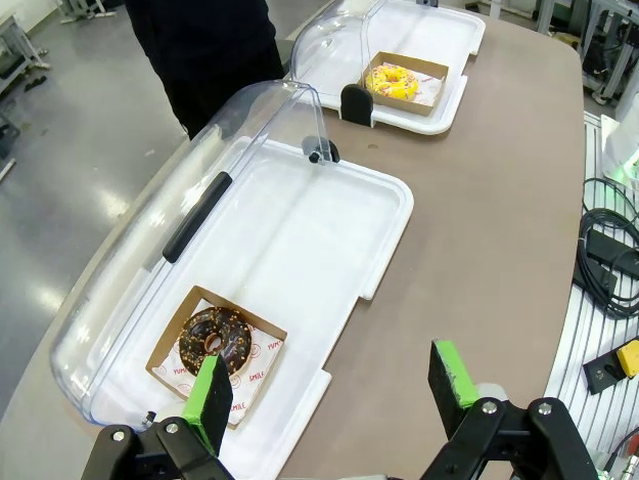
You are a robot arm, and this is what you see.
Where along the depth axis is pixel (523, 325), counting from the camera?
about 41.6cm
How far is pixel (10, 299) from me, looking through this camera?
about 158.6cm
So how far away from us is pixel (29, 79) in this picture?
about 295.7cm
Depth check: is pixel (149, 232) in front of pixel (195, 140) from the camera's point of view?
yes
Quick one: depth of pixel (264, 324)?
about 42.9cm
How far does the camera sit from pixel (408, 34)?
about 72.3cm
